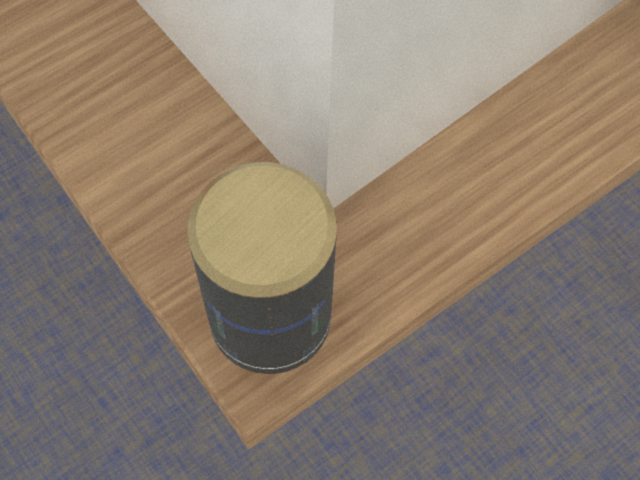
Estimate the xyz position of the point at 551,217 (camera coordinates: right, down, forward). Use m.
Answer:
(0.133, -0.013, 0.599)

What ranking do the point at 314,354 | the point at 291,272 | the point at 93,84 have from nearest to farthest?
1. the point at 291,272
2. the point at 314,354
3. the point at 93,84

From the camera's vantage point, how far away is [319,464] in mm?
1194

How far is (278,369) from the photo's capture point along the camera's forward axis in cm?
54.7

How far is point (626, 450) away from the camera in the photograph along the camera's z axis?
3.954 feet

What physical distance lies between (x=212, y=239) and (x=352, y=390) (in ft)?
2.621

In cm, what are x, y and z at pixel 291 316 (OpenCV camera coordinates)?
(-1.3, 3.5, 48.0)

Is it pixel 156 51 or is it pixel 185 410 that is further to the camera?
pixel 185 410

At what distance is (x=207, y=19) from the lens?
22.15 inches

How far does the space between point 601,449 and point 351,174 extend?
75.3cm

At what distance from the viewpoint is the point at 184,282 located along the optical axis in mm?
579

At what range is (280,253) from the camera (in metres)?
0.454

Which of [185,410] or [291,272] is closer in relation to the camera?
[291,272]

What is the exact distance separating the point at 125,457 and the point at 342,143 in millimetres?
761

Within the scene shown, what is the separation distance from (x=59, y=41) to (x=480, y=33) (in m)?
0.263

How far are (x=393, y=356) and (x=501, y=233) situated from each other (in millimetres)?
670

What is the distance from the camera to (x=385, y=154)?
0.588 metres

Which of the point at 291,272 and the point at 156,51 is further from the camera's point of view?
the point at 156,51

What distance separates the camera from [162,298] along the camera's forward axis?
22.64 inches

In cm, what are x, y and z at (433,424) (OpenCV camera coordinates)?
(13.2, 21.4, 121.5)

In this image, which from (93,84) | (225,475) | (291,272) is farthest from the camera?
(225,475)

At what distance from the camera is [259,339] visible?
1.645ft

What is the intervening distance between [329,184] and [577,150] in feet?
0.514
